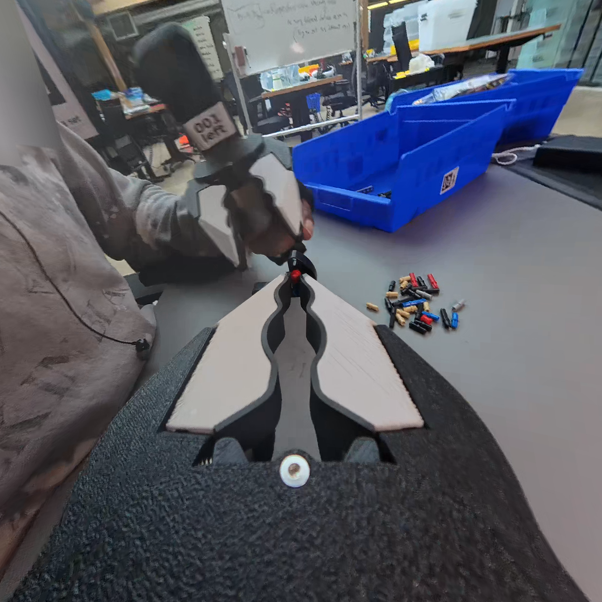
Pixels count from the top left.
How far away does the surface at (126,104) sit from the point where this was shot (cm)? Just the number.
372.4
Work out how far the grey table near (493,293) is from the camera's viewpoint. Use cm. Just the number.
26.2
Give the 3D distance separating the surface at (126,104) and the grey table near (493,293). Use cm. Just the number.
518.0
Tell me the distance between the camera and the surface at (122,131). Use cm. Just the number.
282.4
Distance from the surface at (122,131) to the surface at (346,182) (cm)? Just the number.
344.3
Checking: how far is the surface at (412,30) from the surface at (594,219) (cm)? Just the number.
514.1
